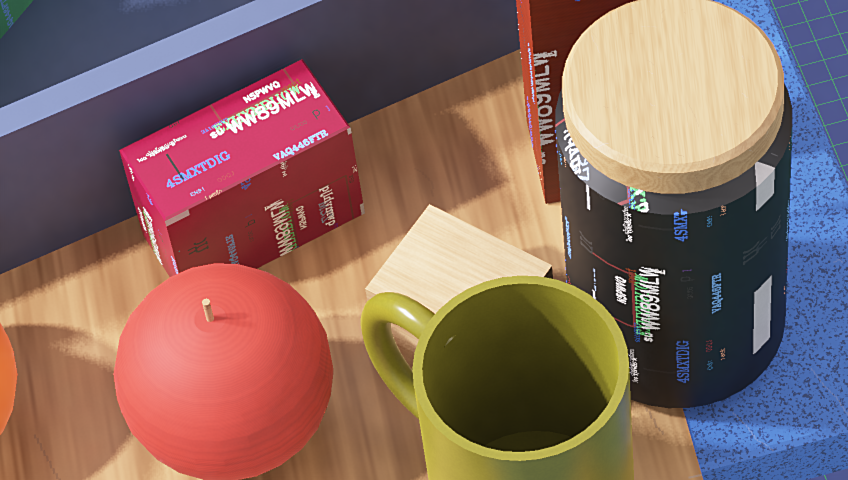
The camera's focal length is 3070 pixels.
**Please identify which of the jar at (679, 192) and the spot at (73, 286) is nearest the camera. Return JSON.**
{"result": "jar at (679, 192)"}

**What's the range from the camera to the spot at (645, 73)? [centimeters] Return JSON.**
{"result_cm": 94.9}

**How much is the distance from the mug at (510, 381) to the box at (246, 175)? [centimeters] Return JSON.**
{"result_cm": 11.8}

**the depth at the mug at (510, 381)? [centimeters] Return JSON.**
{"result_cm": 101.4}

